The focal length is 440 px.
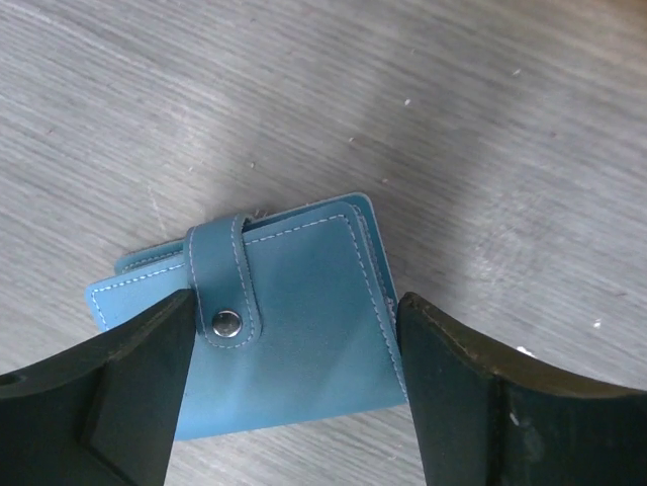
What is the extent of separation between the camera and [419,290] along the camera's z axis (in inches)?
6.20

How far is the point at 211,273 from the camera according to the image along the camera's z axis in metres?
0.140

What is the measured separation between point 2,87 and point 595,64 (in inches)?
8.00

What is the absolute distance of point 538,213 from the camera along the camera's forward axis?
0.475ft

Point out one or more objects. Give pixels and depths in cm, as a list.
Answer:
- card holder (284, 314): 14.2 cm

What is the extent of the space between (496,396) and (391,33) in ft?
0.360

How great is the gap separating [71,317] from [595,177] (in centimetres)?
20.6

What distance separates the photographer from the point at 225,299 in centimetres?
14.1

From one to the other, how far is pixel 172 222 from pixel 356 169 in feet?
0.237

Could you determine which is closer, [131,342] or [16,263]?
[131,342]

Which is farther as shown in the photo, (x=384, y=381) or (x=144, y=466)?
(x=384, y=381)

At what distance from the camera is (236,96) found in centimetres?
14.8

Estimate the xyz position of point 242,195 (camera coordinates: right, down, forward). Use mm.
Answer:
(-29, -17, 157)

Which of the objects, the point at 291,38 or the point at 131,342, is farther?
the point at 291,38

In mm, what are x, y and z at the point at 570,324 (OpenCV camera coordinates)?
(85, 28, 153)

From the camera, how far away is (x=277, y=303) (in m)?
0.141

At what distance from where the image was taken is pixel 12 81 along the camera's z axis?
158 millimetres

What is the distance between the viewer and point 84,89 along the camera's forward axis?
0.508 feet
